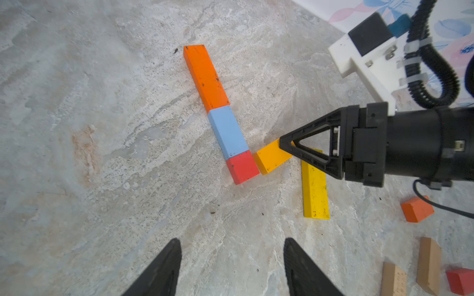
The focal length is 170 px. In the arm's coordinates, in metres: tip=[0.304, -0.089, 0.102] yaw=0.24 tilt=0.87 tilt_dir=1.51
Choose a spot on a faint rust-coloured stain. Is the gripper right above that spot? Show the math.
Faint rust-coloured stain: pixel (84, 150)
Spot straight below the gripper: (205, 230)
Gap right in the picture ≈ -0.120 m
Gap up in the picture ≈ 0.069 m
Picture right, in the arm's axes = (cos(yaw), sin(yaw)) = (cos(0.24), sin(0.24)) = (0.971, 0.238)
Picture up, in the arm's axes = (-sin(yaw), cos(yaw)) = (-0.238, 0.971)
Move = gap right × picture right + gap up × picture up = -0.120 × (0.971, 0.238) + 0.069 × (-0.238, 0.971) = (-0.133, 0.038) m
New position = tip + move = (0.304, -0.089) + (-0.133, 0.038) = (0.171, -0.051) m
Distance to move = √((-0.133)² + 0.038²) = 0.138 m
Lined up (within 0.02 m)? 0.138 ≥ 0.02, so no
